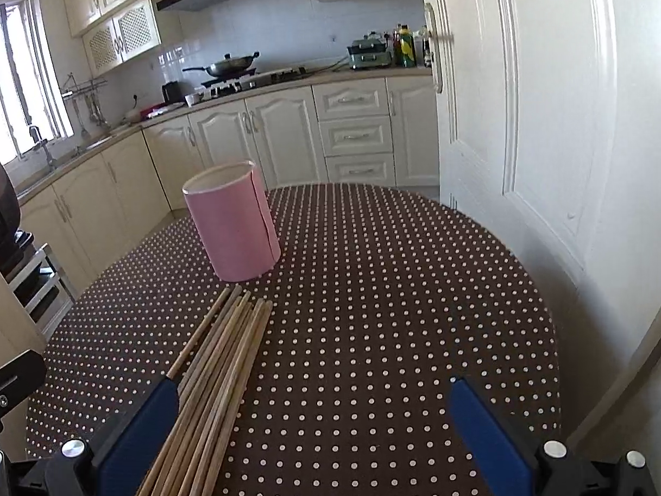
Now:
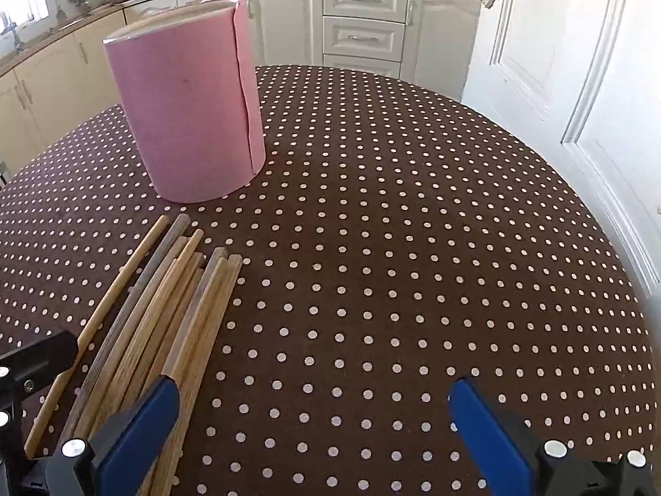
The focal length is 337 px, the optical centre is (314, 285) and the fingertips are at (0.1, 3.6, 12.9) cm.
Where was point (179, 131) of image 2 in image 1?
[231, 240]
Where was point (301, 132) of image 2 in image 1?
[301, 234]
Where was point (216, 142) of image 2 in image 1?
[251, 246]
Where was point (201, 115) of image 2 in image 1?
[242, 231]
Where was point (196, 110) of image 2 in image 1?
[239, 228]
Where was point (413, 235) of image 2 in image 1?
[390, 293]
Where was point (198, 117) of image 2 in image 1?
[241, 232]
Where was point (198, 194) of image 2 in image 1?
[244, 276]
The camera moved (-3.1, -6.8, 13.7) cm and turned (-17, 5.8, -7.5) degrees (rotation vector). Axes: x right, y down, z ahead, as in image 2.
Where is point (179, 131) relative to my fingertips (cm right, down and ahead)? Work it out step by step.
Match in image 1: (231, 240)
Lens distortion: too large to triangulate
Depth ≈ 15.2 cm
Right of the camera ≈ -7.0 cm
Down from the camera ≈ -8.0 cm
Offset = (right, down, depth) − fingertips = (-7.0, -8.0, 15.2) − (0.1, 3.6, 12.9) = (-7.1, -11.6, 2.3) cm
Between the fingers? no
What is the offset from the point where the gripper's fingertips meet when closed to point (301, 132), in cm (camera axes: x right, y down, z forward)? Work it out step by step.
Match in image 1: (301, 234)
Lens distortion: small
Without the rotation = (301, 234) rotated by (17, -5.8, 7.5) degrees = (278, 119)
Parallax in x = 278 − 301 = -23 px
Pixels from centre = 278 − 314 = -36 px
Depth = (focal length × move right − pixels from centre × move ahead) ÷ parallax = (337 × (-3.1) − (-36) × 13.7) ÷ (-23) = (-1044.7 − (-493.2)) ÷ (-23) = -551.5 ÷ (-23) = 24.0 cm
Right of the camera ≈ -1.0 cm
Down from the camera ≈ -11.8 cm
Offset = (right, down, depth) − fingertips = (-1.0, -11.8, 24.0) − (0.1, 3.6, 12.9) = (-1.1, -15.4, 11.1) cm
Between the fingers? no
